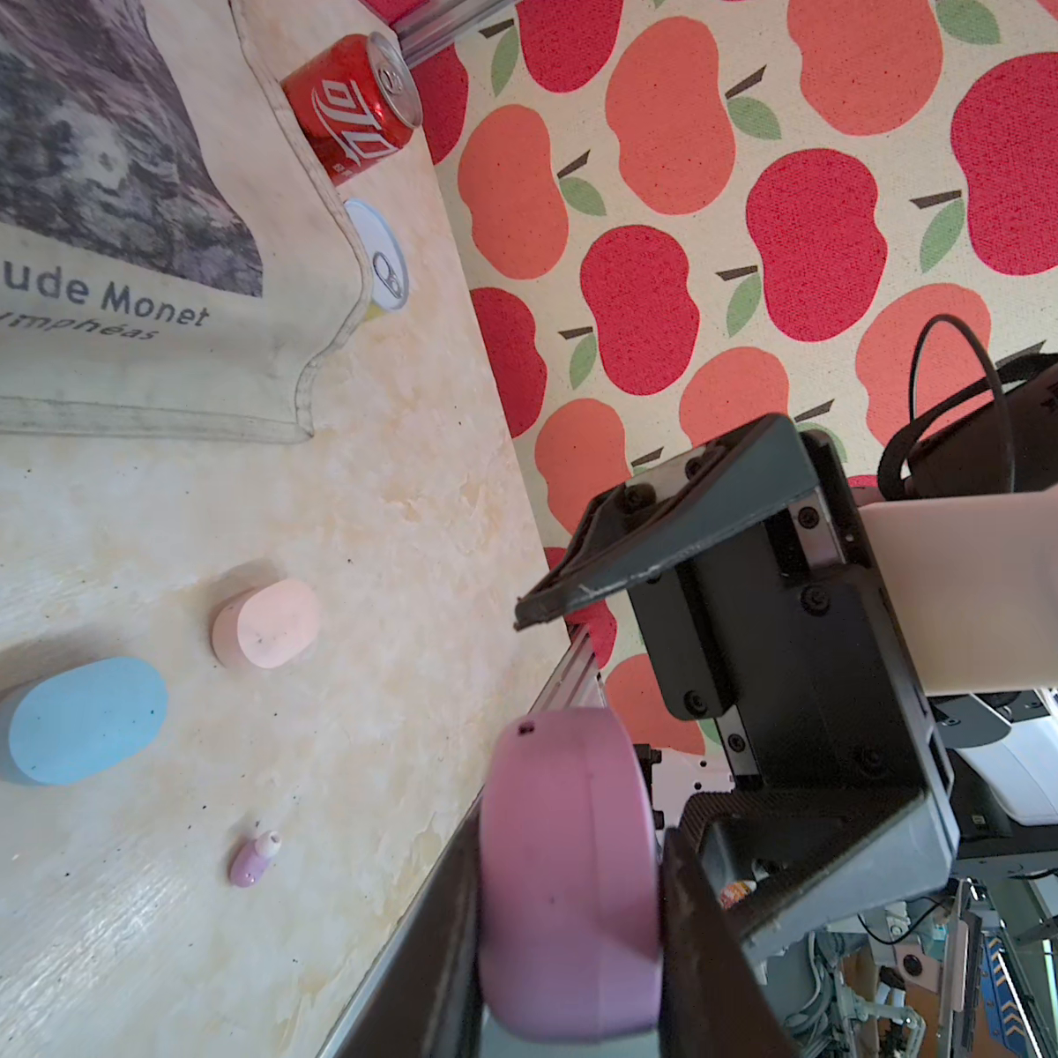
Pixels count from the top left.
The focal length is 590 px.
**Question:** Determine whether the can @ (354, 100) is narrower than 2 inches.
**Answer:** no

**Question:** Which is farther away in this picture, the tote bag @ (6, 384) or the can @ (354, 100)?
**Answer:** the can

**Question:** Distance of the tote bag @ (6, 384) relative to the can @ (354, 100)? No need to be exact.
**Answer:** around 10 inches

